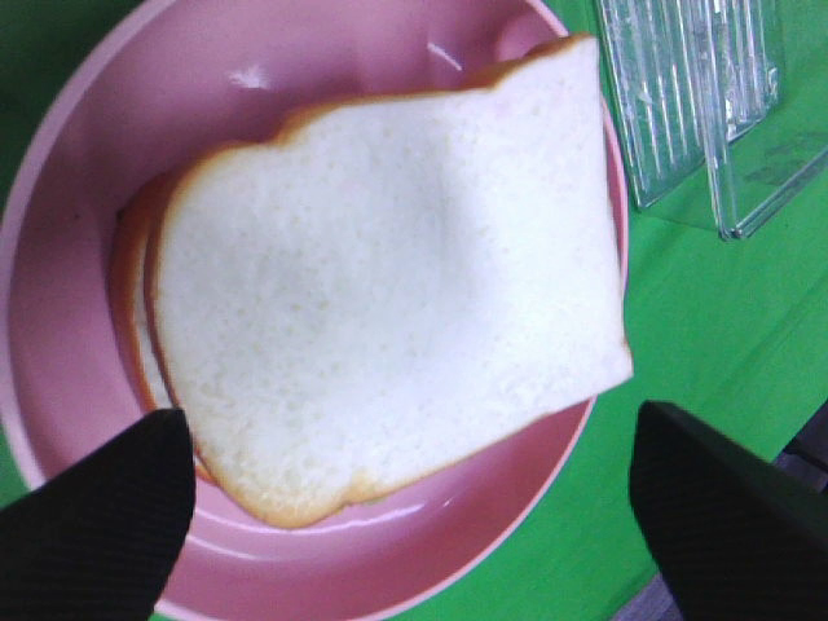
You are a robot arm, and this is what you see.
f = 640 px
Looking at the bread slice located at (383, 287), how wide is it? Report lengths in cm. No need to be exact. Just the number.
13
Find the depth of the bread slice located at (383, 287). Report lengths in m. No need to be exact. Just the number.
0.16
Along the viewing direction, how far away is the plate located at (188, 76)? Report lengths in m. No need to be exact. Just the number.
0.16
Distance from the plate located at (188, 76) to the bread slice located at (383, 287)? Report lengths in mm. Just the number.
71
